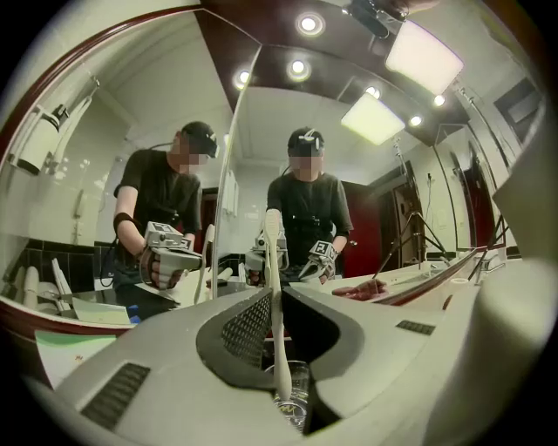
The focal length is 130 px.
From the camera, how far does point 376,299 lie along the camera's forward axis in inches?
7.36

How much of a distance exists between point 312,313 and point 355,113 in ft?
3.594

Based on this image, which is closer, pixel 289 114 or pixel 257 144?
pixel 289 114

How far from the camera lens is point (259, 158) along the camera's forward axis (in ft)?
5.537

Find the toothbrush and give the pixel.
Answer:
(275, 296)

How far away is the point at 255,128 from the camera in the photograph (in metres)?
1.188

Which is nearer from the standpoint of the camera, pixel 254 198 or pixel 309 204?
pixel 309 204

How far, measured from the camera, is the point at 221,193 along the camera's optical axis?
0.608ft

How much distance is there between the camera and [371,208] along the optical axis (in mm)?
1759

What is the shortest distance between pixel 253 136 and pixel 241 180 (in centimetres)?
59.8

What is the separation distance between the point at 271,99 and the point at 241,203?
118.8cm

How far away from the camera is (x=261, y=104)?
907mm

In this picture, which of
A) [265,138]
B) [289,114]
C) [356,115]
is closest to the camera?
[356,115]

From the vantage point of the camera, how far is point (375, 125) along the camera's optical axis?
0.675m

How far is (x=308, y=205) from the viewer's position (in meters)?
0.793

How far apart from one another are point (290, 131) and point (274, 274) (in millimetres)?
1521

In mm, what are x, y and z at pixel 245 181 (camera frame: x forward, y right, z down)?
(1702, -406, -539)

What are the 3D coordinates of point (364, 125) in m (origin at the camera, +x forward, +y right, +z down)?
(0.709, 0.638, -0.688)
